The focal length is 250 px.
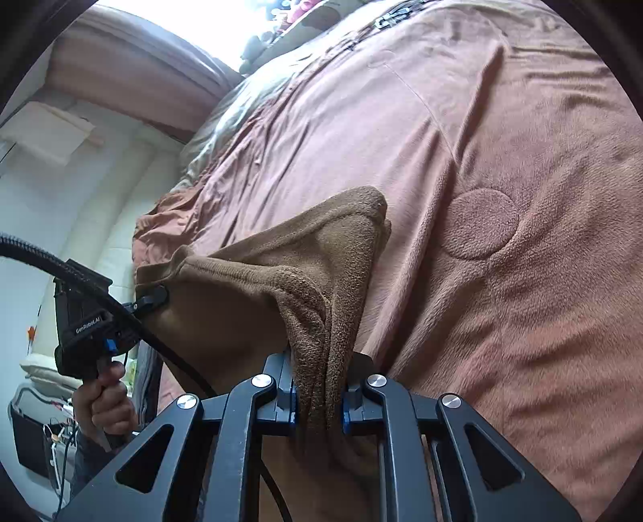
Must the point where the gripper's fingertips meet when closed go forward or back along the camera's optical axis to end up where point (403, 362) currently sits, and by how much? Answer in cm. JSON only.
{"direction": "forward", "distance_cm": 3.6}

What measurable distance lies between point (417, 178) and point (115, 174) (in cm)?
177.8

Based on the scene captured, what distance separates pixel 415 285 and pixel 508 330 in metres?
0.081

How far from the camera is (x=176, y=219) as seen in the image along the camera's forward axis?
851 mm

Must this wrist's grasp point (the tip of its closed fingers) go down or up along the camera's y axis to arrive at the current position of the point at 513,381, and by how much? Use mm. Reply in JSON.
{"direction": "down", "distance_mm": 27}

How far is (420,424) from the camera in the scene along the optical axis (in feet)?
0.229

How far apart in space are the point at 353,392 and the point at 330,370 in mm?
13

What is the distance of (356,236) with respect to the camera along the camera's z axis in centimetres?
11.1

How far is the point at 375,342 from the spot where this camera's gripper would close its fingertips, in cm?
7.2

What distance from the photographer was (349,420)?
3.00 inches

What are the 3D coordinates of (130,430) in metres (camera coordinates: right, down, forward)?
(-0.211, 0.176, 0.180)

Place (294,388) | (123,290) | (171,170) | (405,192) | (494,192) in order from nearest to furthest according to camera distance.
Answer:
(294,388), (494,192), (405,192), (123,290), (171,170)

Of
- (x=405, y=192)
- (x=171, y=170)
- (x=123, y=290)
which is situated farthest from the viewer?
(x=171, y=170)

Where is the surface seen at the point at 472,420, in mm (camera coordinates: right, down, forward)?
(49, 48, 61)

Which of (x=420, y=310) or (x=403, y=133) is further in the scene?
(x=403, y=133)

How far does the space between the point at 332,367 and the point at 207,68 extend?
1.710 meters

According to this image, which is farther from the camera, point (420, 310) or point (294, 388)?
point (420, 310)

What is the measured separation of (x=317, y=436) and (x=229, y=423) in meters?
0.050

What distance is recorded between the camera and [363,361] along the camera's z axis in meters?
0.106

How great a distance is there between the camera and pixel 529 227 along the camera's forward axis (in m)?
0.130

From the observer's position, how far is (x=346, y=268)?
10.8cm

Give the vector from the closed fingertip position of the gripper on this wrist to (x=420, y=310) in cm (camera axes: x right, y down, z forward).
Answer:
(7.1, -0.9, 4.5)

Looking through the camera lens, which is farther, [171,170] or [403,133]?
[171,170]

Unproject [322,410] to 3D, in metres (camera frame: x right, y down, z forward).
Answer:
(0.001, 0.056, 0.093)

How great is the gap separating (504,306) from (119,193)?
178.2 cm

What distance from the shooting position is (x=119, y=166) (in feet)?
3.837

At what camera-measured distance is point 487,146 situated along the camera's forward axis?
17.6 cm
